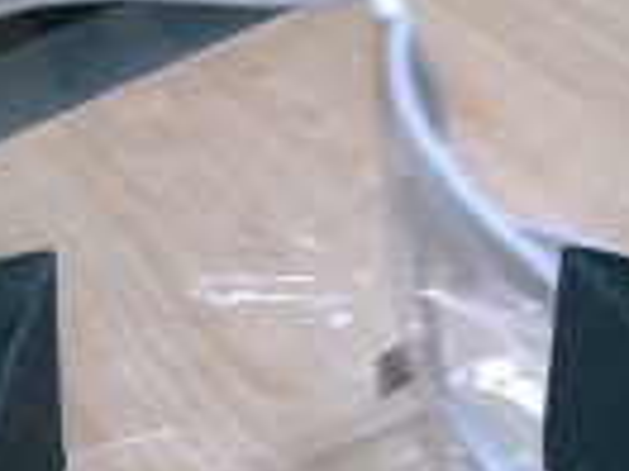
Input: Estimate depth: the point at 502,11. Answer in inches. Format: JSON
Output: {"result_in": 22.1}
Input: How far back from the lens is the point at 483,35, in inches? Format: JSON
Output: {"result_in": 21.6}
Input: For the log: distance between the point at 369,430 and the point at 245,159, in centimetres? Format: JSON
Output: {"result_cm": 16.3}
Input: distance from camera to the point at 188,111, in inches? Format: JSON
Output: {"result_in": 20.6}
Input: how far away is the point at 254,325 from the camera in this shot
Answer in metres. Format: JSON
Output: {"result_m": 0.424}
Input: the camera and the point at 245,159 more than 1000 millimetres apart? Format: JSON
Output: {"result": false}
